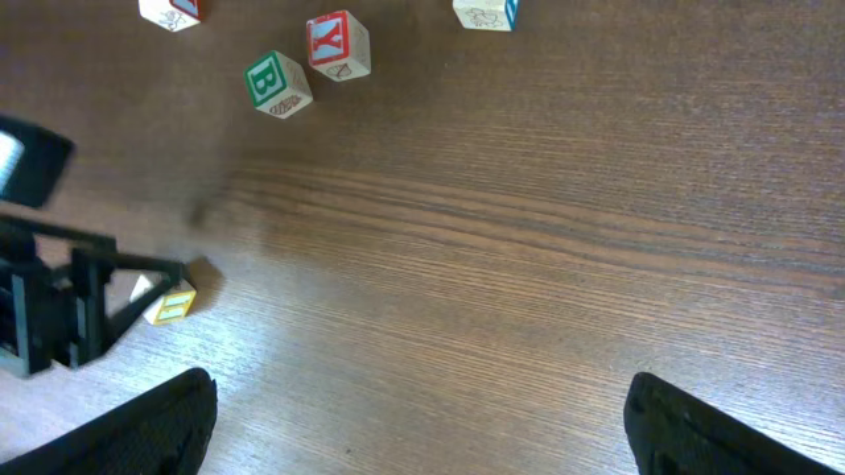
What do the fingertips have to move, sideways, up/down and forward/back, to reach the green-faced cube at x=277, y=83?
0.097 metres left; 0.045 metres up; 0.233 metres forward
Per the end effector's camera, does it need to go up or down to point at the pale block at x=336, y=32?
up
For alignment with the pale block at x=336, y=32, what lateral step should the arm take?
0.055 metres left
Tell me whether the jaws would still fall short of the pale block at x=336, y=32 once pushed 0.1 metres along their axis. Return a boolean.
true
